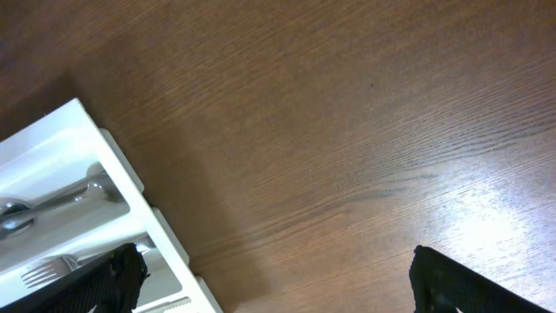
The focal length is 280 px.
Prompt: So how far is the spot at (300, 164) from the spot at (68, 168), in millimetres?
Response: 278mm

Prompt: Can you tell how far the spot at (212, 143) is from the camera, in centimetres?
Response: 31.3cm

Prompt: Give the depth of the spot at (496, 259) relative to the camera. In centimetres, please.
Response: 30.2cm

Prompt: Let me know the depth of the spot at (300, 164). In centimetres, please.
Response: 30.5cm

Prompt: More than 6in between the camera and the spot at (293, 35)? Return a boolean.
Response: True

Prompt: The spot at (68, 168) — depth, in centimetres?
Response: 33.7cm

